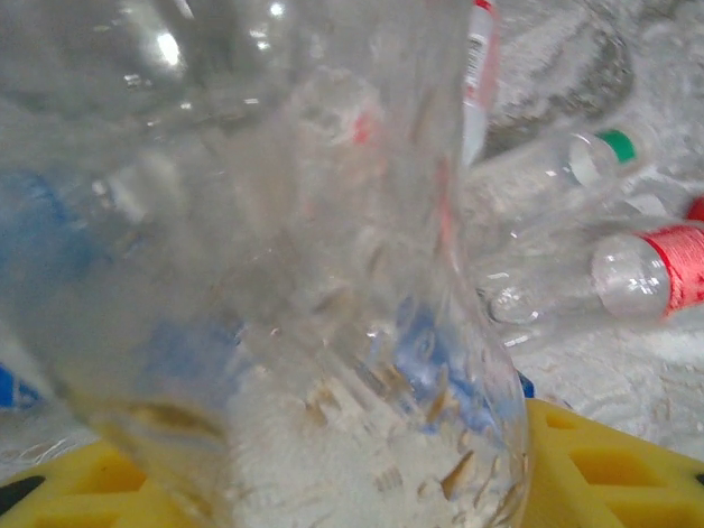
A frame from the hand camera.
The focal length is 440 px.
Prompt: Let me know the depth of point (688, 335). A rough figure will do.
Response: 32 cm

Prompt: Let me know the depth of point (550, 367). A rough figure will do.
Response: 30 cm

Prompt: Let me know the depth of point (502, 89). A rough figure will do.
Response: 36 cm

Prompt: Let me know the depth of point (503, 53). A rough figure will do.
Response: 37 cm

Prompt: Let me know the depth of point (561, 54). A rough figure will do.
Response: 38 cm

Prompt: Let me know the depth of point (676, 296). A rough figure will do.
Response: 26 cm

